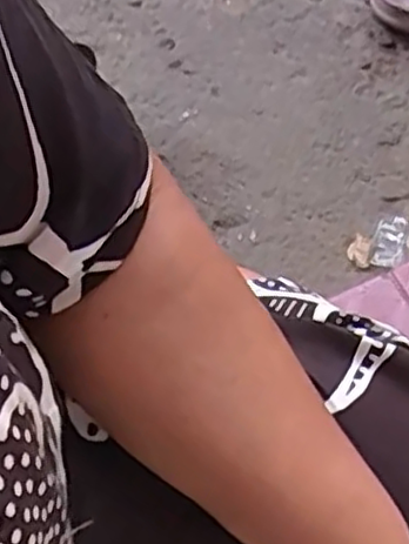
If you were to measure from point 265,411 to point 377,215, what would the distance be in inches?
14.93

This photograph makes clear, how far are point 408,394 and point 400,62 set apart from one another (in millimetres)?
437

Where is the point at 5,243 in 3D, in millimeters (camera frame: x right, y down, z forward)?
(-71, -10, 291)

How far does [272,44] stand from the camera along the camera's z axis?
768 mm

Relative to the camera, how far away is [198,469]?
33.6 centimetres

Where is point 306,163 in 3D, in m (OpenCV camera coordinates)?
(0.090, -0.094, 0.692)

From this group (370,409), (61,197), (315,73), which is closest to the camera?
(61,197)

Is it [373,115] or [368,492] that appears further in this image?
[373,115]

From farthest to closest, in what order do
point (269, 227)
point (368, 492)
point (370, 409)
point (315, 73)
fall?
point (315, 73) > point (269, 227) > point (370, 409) > point (368, 492)

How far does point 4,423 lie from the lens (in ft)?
0.710

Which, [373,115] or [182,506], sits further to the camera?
[373,115]

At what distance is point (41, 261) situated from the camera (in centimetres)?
29.7

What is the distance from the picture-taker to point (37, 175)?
27.9 cm

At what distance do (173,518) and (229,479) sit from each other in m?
0.040

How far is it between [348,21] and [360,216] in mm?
223

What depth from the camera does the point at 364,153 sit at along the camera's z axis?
706 millimetres

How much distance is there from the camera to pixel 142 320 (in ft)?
1.050

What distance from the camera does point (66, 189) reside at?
28.6 cm

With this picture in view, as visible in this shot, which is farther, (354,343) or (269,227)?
(269,227)

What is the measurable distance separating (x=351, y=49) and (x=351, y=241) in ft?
0.704

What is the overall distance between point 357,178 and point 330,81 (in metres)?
0.113

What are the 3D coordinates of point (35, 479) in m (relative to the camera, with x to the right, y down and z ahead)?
(-0.049, 0.060, 0.225)

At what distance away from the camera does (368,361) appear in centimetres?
41.9
